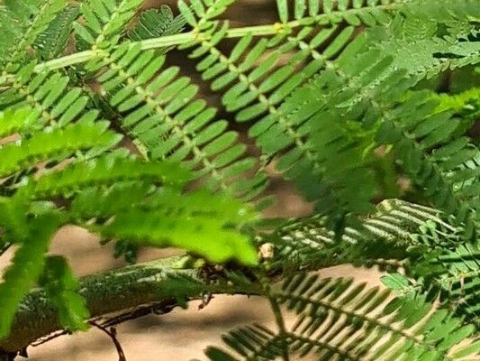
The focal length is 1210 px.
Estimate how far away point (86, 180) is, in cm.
13.6
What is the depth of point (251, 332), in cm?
16.7
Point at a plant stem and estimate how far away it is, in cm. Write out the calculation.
Pixel: (162, 42)
Edge pixels: (0, 83), (292, 26)
Size in pixels = √((292 - 0)² + (83 - 26)²) = 298 px
True size ≈ 4.1 cm
Depth = focal length × true size / size in pixels = 1210 × 4.1 / 298 = 16.6 cm
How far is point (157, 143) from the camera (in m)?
0.158
